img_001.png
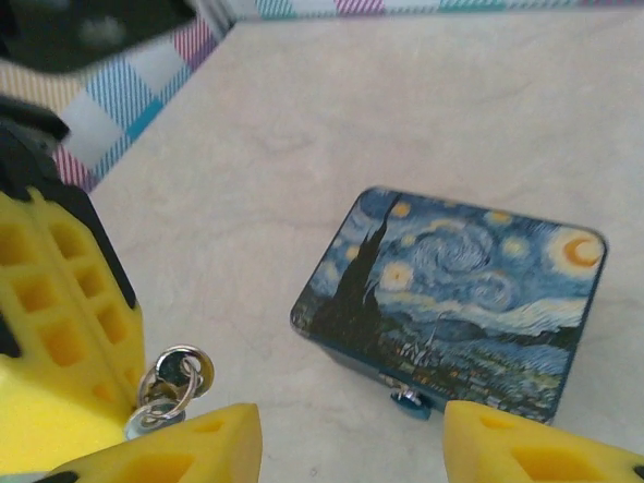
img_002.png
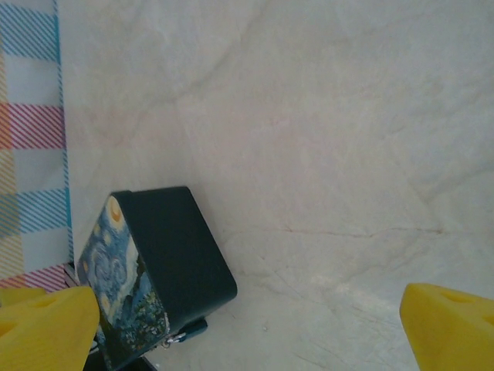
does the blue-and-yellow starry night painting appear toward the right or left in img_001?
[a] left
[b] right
b
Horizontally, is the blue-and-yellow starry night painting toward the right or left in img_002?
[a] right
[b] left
b
